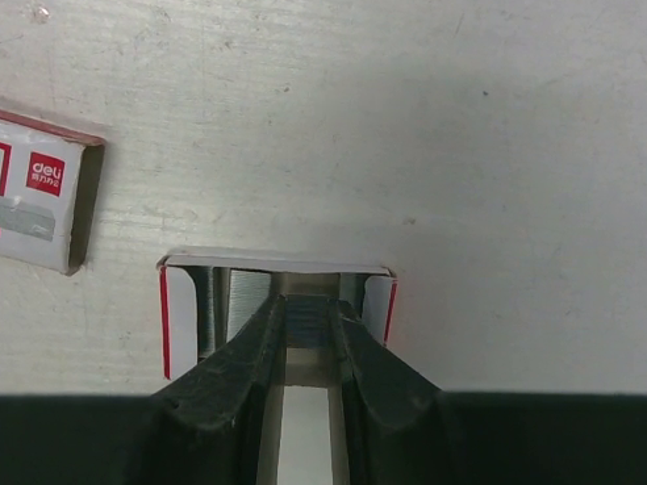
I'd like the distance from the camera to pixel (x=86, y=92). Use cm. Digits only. 14.0
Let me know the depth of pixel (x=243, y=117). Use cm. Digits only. 14.3
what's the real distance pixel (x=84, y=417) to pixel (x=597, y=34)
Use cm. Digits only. 15.3
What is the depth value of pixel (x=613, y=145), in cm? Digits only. 14.6
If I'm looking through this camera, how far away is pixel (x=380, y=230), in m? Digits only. 0.153
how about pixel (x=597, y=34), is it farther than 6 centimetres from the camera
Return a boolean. True
